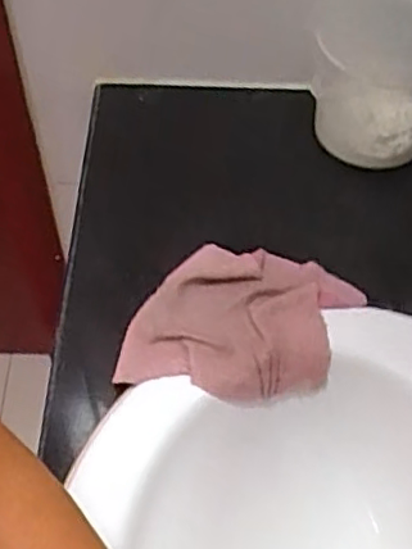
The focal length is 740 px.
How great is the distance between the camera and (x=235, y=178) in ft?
3.200

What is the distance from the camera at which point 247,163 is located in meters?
0.956

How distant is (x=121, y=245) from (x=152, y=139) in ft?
0.644

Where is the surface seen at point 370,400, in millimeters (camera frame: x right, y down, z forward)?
(143, 110, 633)

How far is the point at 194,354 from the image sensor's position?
2.059 feet

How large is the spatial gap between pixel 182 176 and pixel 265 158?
115 millimetres

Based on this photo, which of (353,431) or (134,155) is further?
(134,155)

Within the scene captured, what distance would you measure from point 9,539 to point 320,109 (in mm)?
583

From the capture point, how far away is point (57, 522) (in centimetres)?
34.7

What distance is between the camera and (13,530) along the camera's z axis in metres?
0.336

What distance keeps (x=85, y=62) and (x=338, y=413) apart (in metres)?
0.532

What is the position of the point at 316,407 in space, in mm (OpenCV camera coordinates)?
(99, 119, 653)

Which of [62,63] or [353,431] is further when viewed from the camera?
[62,63]

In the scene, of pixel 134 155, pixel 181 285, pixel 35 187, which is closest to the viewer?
pixel 181 285

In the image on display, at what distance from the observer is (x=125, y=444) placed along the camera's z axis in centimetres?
63.8

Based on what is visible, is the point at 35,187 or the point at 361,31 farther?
the point at 35,187

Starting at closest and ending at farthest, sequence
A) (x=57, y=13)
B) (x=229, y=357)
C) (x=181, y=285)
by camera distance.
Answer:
(x=229, y=357), (x=181, y=285), (x=57, y=13)

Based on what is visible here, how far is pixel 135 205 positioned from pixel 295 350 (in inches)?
18.52

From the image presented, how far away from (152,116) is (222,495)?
479 mm

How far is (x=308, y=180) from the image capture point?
946 mm

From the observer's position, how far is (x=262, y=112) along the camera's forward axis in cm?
90.0

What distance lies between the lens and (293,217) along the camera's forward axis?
3.266 ft

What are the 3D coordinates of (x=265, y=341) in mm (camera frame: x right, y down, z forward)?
(50, 58, 629)
